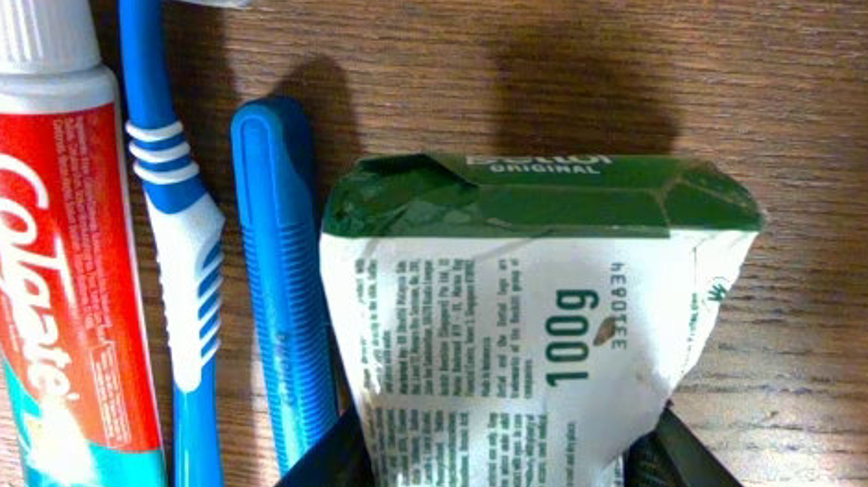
In the camera's view, shifting the gripper which way, left or right, would widen the sideways gap to the blue toothbrush at pixel (170, 211)?
Answer:
right
Cutting away the image from the top down, is the Colgate toothpaste tube at pixel (41, 285) gone before the blue toothbrush at pixel (170, 211)?
Answer:
no
If a spotlight sweeping sideways lit the blue comb-like stick at pixel (290, 303) first and then the Colgate toothpaste tube at pixel (41, 285), which way was it moving, right or left?
Answer:
left
To push the blue comb-like stick at pixel (290, 303) toward the Colgate toothpaste tube at pixel (41, 285), should I put my hand on the left or right side of the blue comb-like stick at pixel (290, 303), as seen from the camera?
Answer:
right
If the image were flipped top to bottom before planning, on which side, right or left, would the blue toothbrush at pixel (170, 211) appear?
Answer:
left
